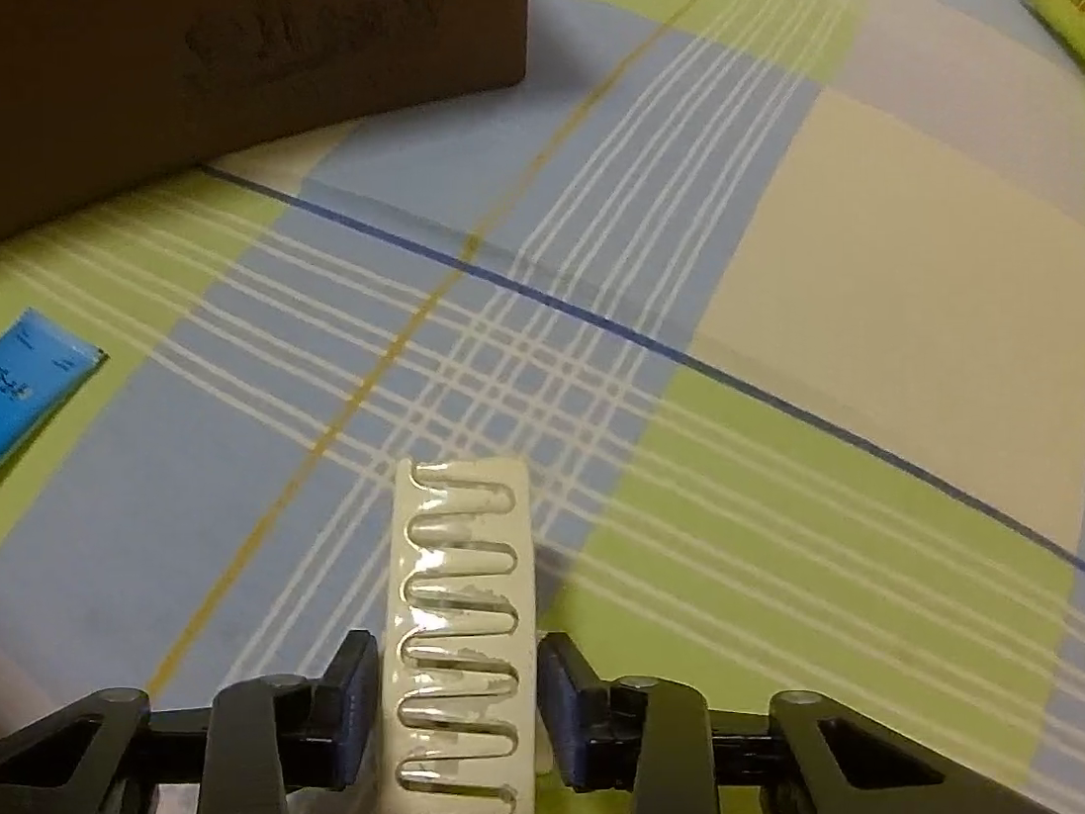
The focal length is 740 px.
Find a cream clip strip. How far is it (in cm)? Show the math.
Location: (460, 598)
Edges: (383, 655), (535, 655)
Apparent size = 535 - 383 = 152 px
Real size ≈ 2.5 cm
Distance from the camera = focal length × real size / apparent size = 740 × 2.5 / 152 = 12.2 cm
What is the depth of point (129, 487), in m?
0.200
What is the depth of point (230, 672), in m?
0.176
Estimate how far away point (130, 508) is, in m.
0.197
